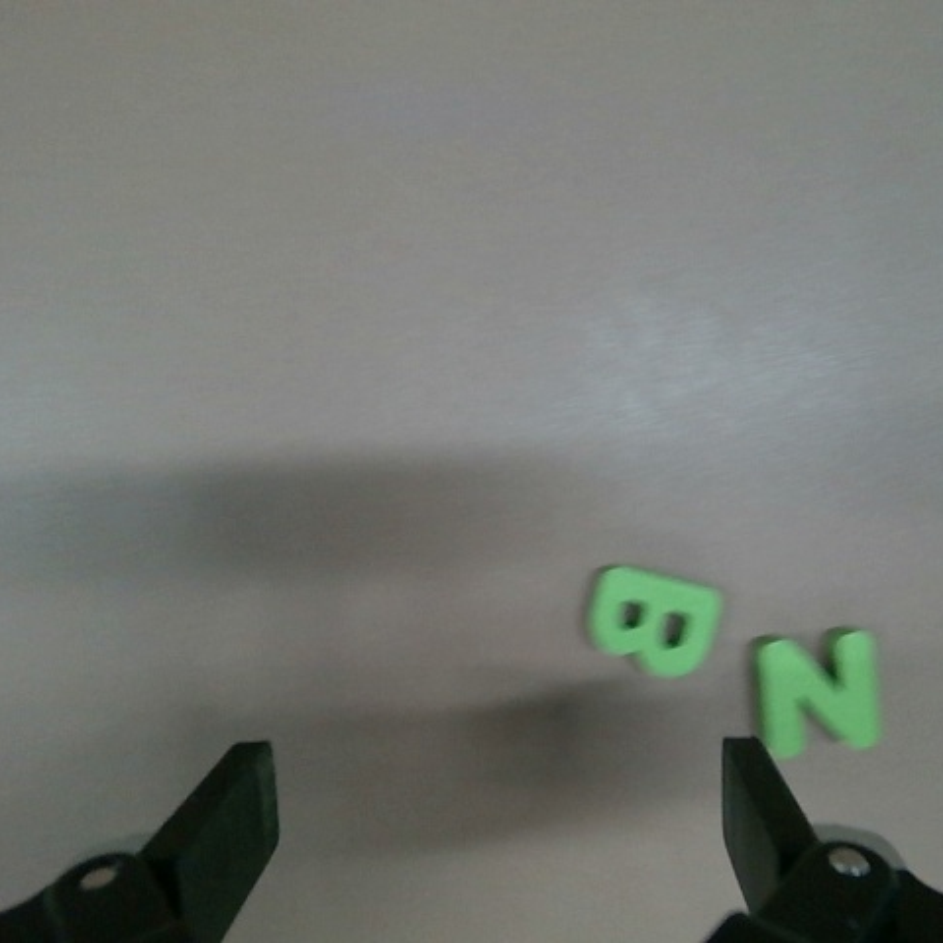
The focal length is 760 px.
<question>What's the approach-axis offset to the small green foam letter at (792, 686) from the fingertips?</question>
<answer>The small green foam letter at (792, 686): 3.5 cm.</answer>
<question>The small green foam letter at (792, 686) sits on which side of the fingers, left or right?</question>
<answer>It's right for the small green foam letter at (792, 686).</answer>
